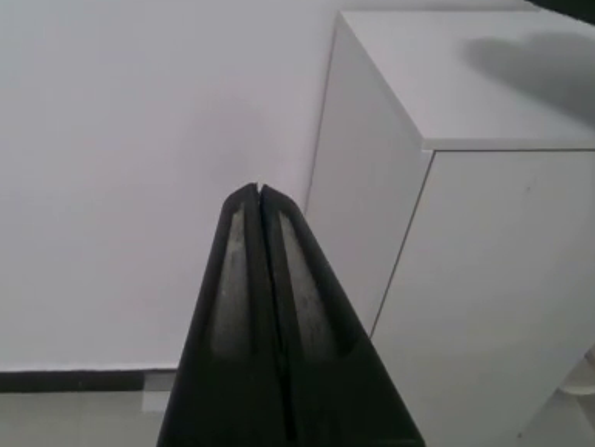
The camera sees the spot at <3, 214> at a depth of 62.7 cm.
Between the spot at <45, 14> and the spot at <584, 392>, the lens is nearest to the spot at <45, 14>.
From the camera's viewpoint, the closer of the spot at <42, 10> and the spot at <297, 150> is the spot at <42, 10>.
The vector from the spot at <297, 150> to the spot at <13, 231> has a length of 39.8 cm.
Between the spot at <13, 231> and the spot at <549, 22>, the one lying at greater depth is the spot at <13, 231>.
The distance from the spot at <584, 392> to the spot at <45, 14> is 75.1 cm.
